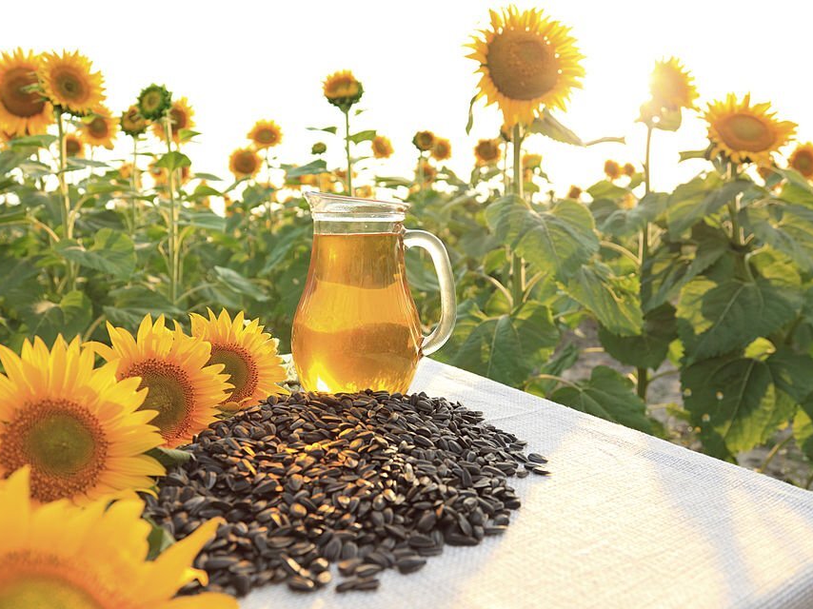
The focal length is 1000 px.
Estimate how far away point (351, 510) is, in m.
0.669
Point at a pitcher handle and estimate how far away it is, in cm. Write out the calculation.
Pixel: (444, 286)
Endpoints: (429, 233), (445, 342)
Span in pixels = sqrt((445 - 429)^2 + (342 - 233)^2) = 110 px
True span: about 10.2 cm
Distance from the camera = focal length * true span / span in pixels = 1000 * 10.2 / 110 = 92.7 cm
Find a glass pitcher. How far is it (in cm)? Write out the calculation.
Pixel: (365, 299)
Endpoints: (361, 389), (368, 200)
Span in pixels = sqrt((368 - 361)^2 + (389 - 200)^2) = 189 px
True span: about 16.4 cm
Distance from the camera = focal length * true span / span in pixels = 1000 * 16.4 / 189 = 86.8 cm
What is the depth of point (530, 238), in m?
1.180
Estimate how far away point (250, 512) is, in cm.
66.9
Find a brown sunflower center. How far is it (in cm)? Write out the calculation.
Pixel: (55, 448)
Endpoints: (5, 425), (103, 469)
Span in pixels = sqrt((103 - 5)^2 + (469 - 425)^2) = 107 px
True span: about 6.9 cm
Distance from the camera = focal length * true span / span in pixels = 1000 * 6.9 / 107 = 64.5 cm
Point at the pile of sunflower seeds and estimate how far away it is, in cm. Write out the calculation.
Pixel: (342, 487)
Endpoints: (146, 514), (546, 461)
Span in pixels = sqrt((546 - 146)^2 + (514 - 461)^2) = 403 px
True span: about 28.0 cm
Distance from the camera = focal length * true span / span in pixels = 1000 * 28.0 / 403 = 69.5 cm
